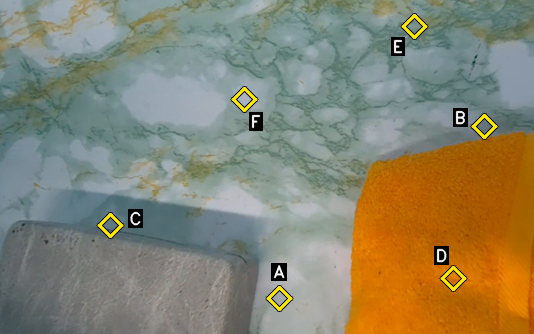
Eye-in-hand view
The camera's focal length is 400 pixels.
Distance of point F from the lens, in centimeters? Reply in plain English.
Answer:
The picture puts point F at a depth of 28.7 cm.
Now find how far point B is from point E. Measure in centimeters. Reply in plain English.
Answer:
From point E to point B it is 7.9 cm.
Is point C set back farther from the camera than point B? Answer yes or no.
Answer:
Yes
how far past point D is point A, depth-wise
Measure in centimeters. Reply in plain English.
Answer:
In this image, point A is behind point D by roughly 6.7 cm.
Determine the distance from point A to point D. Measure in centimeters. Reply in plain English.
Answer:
Between point A and point D, the distance is 10.7 cm.
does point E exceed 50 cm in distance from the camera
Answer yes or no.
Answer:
No
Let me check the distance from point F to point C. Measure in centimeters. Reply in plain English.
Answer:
The Euclidean distance from point F to point C measures 12.3 cm.
